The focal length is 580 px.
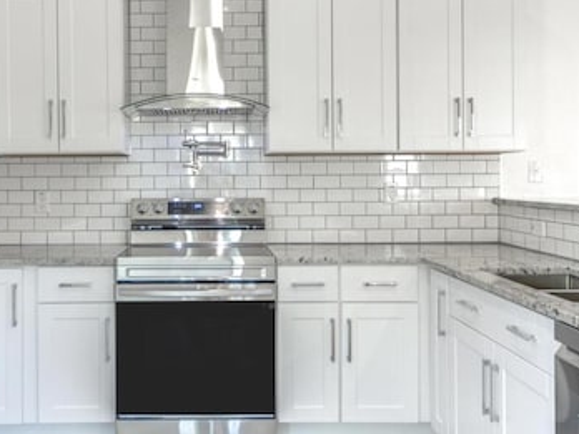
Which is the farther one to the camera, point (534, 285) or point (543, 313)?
point (534, 285)

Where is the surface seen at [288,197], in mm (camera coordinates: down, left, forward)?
(-121, 13, 3399)

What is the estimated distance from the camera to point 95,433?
2.87 m

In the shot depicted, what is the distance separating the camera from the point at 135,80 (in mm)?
3252

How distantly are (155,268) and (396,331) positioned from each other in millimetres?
1193

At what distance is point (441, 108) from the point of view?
123 inches

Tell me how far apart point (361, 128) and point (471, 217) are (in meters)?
0.94

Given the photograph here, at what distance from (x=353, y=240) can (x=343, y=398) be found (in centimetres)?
92

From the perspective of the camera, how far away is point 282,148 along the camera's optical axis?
308cm

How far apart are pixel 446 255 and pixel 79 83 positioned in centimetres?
206

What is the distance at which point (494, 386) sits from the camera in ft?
7.51

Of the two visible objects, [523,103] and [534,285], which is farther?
[523,103]

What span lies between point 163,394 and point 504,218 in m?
2.12

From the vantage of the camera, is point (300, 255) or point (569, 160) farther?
point (569, 160)

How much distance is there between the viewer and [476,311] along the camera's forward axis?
243 centimetres

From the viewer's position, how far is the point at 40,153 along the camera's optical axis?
9.62ft

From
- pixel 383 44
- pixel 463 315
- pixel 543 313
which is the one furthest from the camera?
pixel 383 44

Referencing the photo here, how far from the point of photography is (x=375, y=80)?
3.08m

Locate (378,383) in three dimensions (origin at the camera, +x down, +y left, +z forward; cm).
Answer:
(79, -41, 294)

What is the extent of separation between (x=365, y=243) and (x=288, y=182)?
562 mm

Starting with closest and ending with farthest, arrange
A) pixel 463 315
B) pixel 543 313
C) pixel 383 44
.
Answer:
pixel 543 313 → pixel 463 315 → pixel 383 44

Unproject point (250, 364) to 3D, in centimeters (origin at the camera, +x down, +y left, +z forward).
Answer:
(68, 19, 276)

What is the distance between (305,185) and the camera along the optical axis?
134 inches
